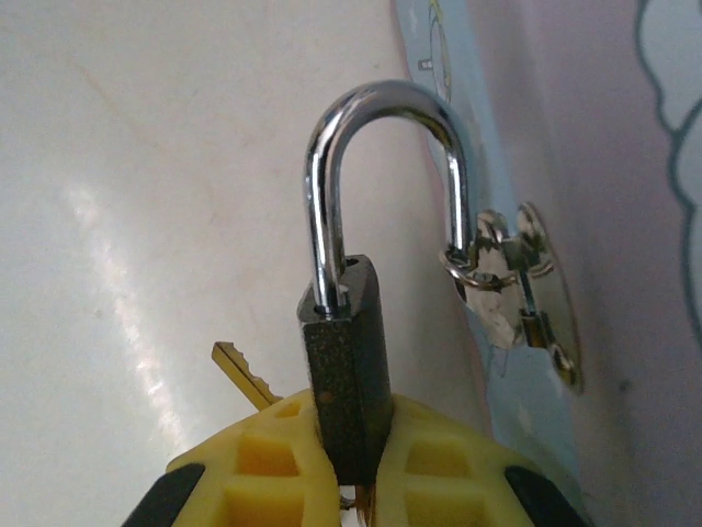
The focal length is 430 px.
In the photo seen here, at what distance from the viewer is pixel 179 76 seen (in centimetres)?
11.9

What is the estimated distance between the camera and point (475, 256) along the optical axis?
76mm

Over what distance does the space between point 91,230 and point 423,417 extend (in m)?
0.10

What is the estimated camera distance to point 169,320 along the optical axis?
4.72 inches

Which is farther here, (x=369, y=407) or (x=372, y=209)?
(x=372, y=209)

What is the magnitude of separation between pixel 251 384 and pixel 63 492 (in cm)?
6.4

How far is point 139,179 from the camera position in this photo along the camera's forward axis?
0.394 ft

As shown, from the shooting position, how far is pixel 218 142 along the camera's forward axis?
0.12m

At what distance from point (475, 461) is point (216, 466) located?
3.9 cm

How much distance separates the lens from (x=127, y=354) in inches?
4.75

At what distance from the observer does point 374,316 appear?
7.3 centimetres

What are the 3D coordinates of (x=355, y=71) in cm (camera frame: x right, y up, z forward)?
(0.2, 5.2, 11.7)

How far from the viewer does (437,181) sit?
115mm

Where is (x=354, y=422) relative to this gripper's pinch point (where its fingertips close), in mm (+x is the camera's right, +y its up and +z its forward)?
(0, 9, -26)

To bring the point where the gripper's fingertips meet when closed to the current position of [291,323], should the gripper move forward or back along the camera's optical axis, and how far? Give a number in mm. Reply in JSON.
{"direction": "forward", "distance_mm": 24}

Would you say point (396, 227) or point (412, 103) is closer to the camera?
point (412, 103)

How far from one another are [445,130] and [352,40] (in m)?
0.06

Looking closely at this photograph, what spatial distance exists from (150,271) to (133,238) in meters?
0.01

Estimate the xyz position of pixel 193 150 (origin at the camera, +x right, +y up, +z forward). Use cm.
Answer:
(-4.3, 3.1, 11.9)

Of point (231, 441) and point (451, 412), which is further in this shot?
point (451, 412)

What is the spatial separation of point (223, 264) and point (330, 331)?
0.06 metres

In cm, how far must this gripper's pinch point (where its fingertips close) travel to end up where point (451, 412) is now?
3.5

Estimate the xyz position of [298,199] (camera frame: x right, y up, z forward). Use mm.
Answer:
(-13, 17, 118)

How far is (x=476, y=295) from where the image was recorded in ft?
0.25

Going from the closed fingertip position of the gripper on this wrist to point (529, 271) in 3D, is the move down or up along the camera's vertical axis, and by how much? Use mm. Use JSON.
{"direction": "up", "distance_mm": 33}
